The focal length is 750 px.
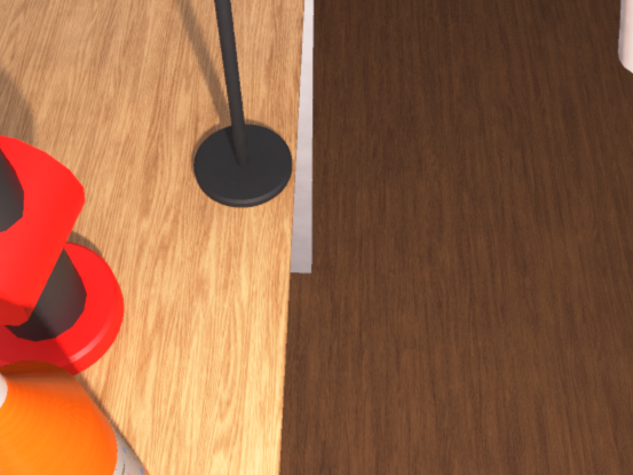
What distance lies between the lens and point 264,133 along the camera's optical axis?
2.799 ft

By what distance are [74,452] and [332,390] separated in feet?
4.049

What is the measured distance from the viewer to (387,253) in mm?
1829

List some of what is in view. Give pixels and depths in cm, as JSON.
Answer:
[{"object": "bottle", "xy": [40, 446], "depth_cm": 42.8}]

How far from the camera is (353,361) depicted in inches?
66.37

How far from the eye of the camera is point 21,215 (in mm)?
568

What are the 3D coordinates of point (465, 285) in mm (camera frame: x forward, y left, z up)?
(1786, -355, -115)

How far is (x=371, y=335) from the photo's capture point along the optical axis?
1718 millimetres

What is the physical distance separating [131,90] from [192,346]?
0.345 m

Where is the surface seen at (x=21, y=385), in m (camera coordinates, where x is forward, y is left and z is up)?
(0.423, 0.168, -0.084)

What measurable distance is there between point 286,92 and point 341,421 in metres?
0.919

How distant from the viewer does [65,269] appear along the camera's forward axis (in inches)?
26.02

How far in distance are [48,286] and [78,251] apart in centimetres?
11.4

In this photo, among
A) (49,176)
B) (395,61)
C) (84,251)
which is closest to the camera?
(49,176)

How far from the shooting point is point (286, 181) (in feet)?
2.703

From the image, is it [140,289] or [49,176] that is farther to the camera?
[140,289]

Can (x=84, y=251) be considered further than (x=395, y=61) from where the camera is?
No

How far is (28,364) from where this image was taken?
1.513 feet
